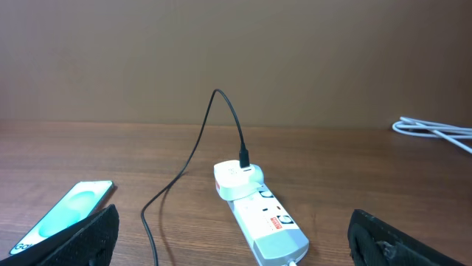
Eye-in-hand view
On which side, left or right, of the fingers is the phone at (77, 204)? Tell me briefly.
Confirmed: left.
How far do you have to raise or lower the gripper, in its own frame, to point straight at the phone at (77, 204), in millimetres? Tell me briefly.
The gripper should go 185 millimetres down.
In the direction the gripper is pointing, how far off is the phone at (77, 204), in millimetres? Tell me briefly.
217 millimetres along the approach axis.
